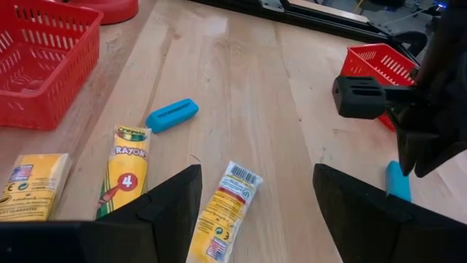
How far are the tips of the gripper jaws from the yellow crayon packet @ (33,189)? Tell me briefly. -> 16.4 cm from the fingertips.
distance from camera to the light-blue eraser @ (169,116)? Tell me briefly. -> The camera is 25.3 cm from the light-blue eraser @ (169,116).
With respect to the gripper, is the light-blue eraser @ (169,116) located on the left or on the right? Tell me briefly. -> The light-blue eraser @ (169,116)? left.
